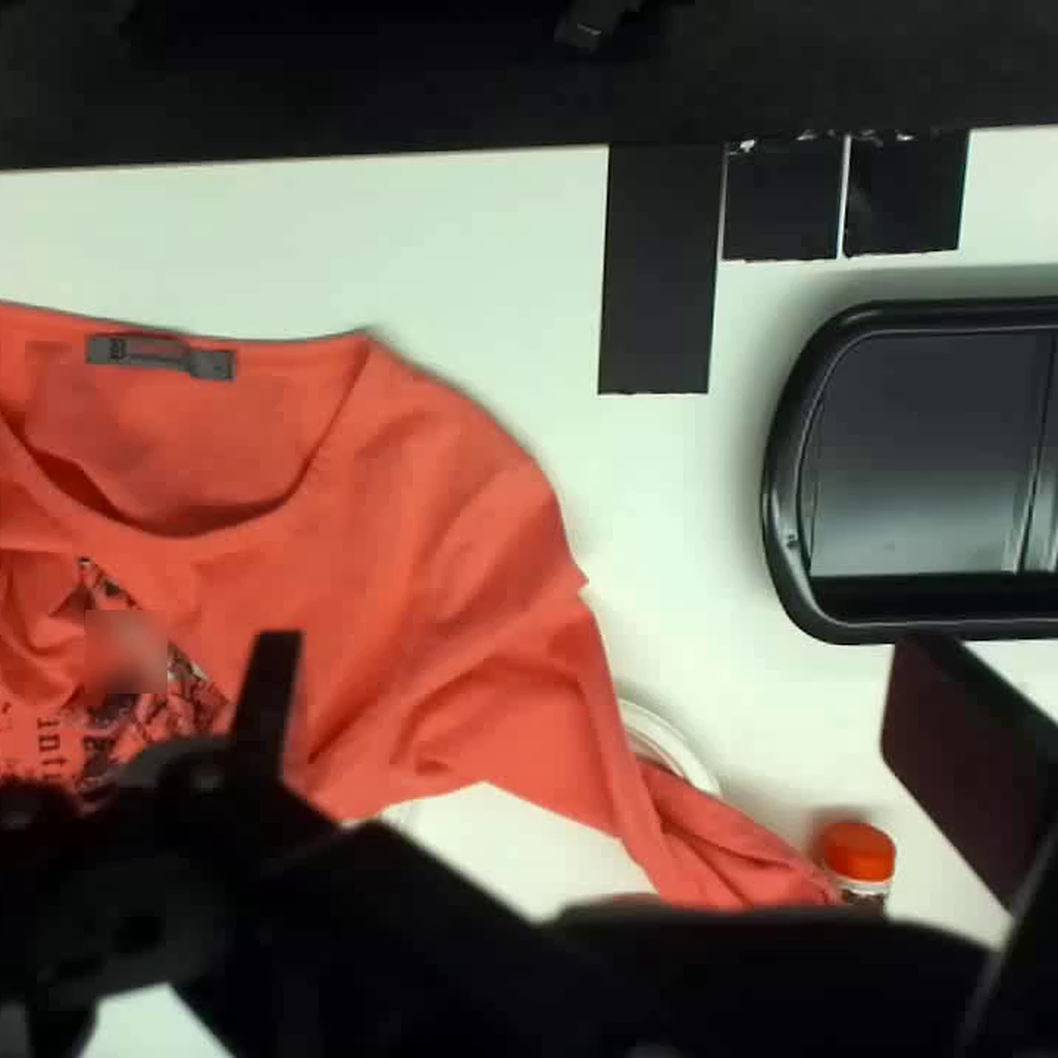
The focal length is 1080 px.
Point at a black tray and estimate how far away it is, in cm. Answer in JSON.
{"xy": [1041, 468], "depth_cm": 48.3}
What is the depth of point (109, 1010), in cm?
59.3
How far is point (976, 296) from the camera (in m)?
0.468
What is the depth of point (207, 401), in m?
0.485
